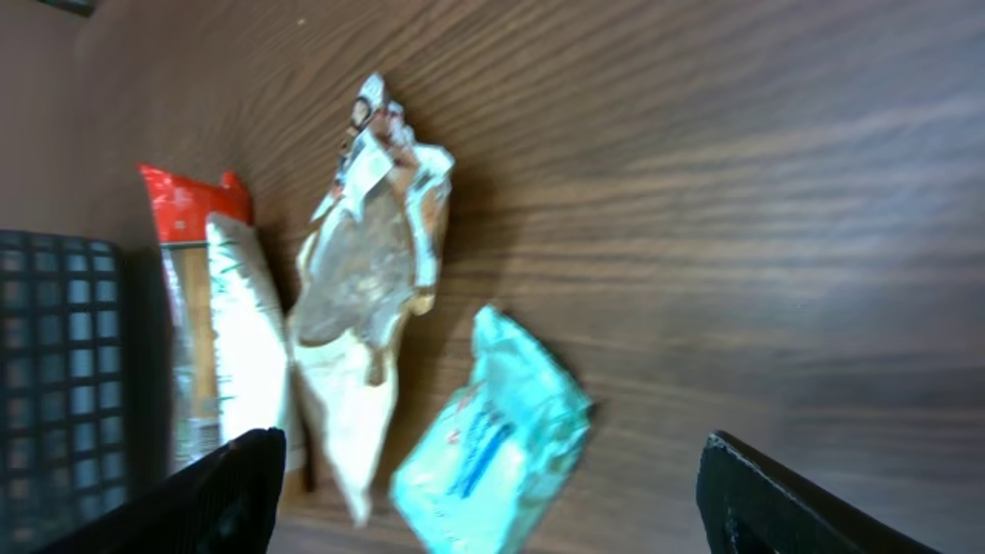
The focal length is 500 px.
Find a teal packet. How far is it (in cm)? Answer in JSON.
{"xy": [484, 471], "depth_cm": 21.8}
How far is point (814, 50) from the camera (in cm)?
16.3
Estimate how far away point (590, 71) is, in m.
0.214
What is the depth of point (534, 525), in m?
0.230
